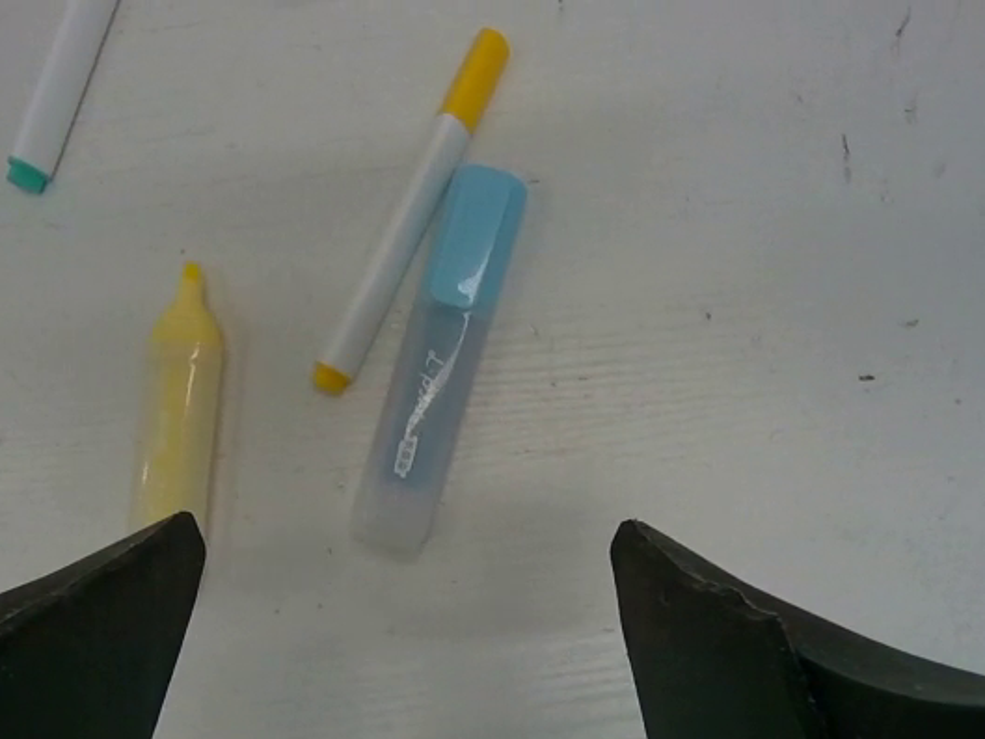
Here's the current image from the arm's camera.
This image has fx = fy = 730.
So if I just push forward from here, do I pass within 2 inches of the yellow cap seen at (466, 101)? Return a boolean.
True
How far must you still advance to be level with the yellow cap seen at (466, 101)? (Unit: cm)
14.6
